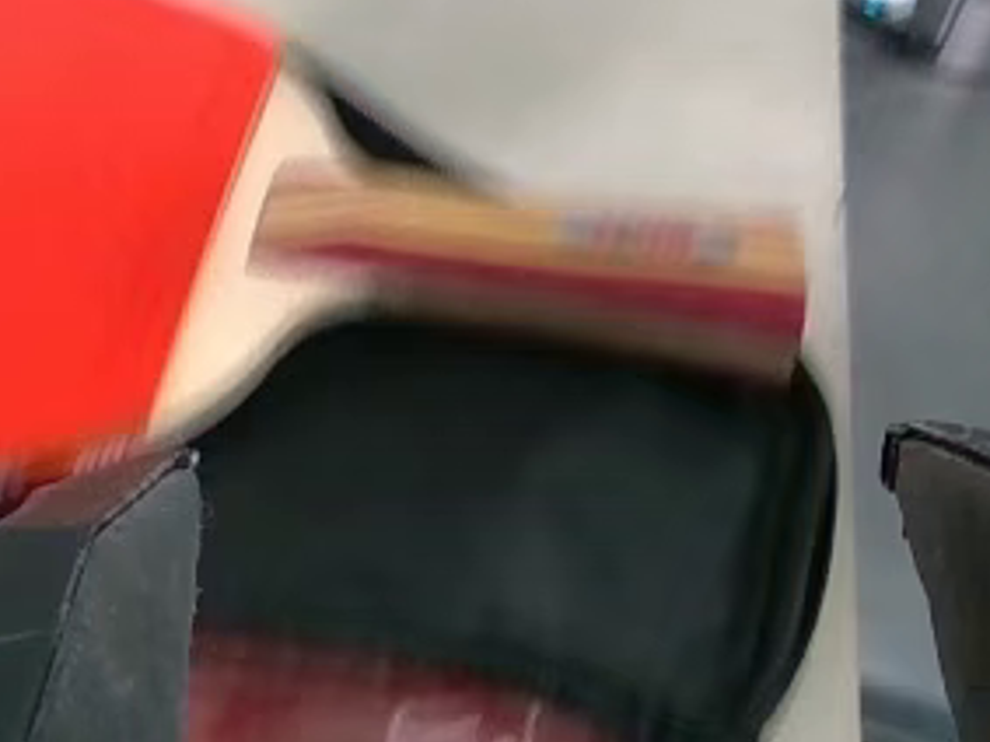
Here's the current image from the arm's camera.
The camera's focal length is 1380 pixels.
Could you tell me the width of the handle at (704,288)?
2.4 cm
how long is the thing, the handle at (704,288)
9.7 cm
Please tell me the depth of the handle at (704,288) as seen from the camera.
23.8 cm
